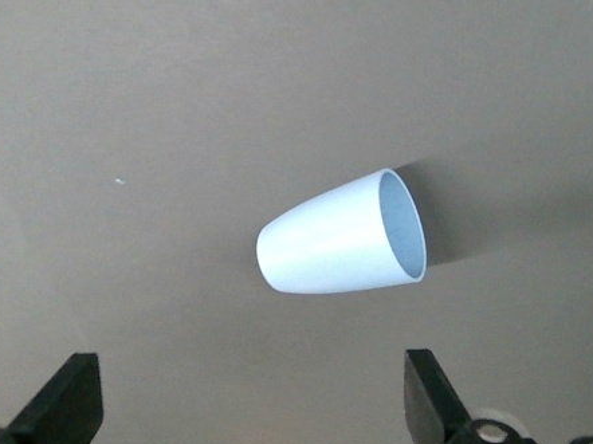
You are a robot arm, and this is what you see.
(1) How far must the fingertips go to be at the cup?
Solution: 0.173 m
